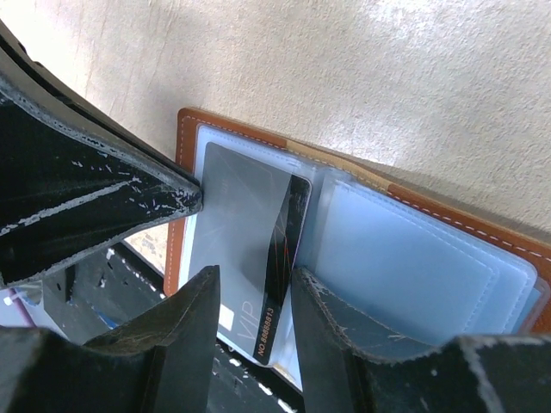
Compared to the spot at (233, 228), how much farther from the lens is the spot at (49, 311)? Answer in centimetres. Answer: 16.4cm
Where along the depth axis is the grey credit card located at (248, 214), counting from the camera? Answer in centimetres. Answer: 15.1cm
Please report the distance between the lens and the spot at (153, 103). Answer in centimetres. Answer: 18.0cm
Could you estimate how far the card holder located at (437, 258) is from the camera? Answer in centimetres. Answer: 11.3cm
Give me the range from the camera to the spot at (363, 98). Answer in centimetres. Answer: 12.1cm
